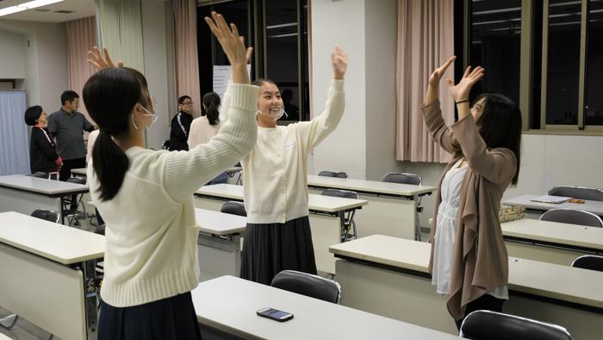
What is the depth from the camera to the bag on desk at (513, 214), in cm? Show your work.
Opposite edges: (499, 213), (524, 213)
Actual span across the view ≈ 17.8 cm
Apparent span = 524 − 499 = 25 px
Focal length ≈ 580 px
Distance = focal length × actual span ÷ apparent span = 580 × 17.8 ÷ 25 = 413.0 cm
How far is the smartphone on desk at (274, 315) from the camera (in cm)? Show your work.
Opposite edges: (258, 310), (292, 319)
Actual span across the view ≈ 13.1 cm
Apparent span = √((292 − 258)² + (319 − 310)²) = 35 px
Distance = focal length × actual span ÷ apparent span = 580 × 13.1 ÷ 35 = 217.1 cm
